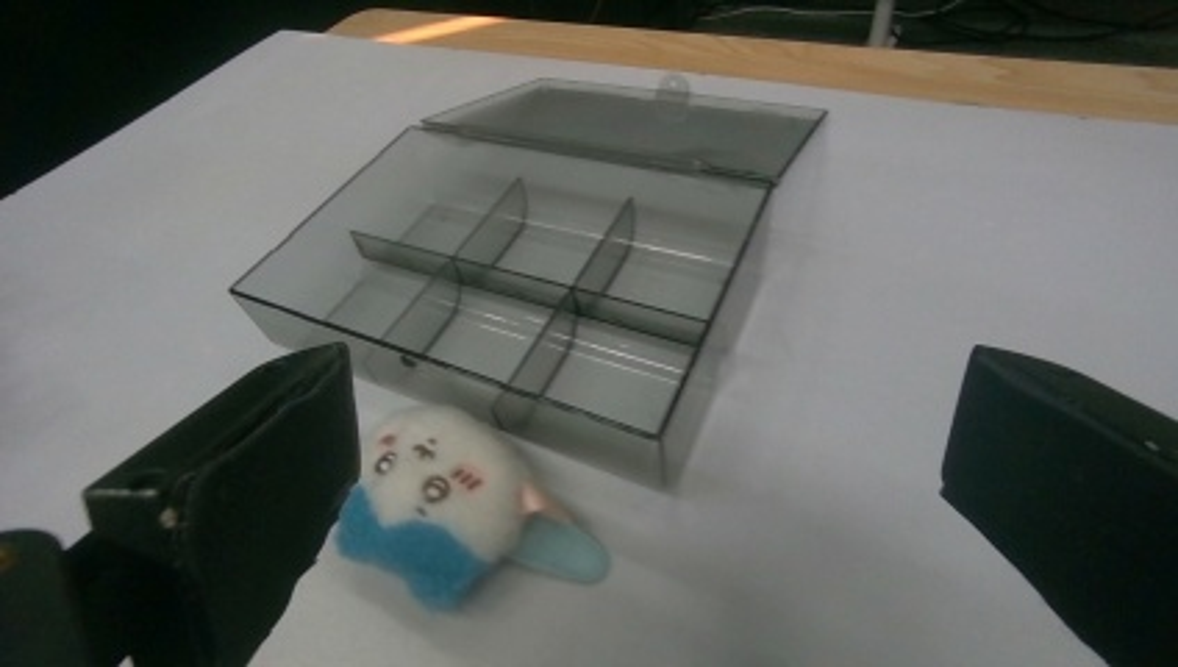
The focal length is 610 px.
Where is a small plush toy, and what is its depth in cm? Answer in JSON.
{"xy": [448, 512], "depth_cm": 17.9}
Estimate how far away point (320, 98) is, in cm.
44.3
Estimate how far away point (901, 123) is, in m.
0.325
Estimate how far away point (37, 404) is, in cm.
27.4
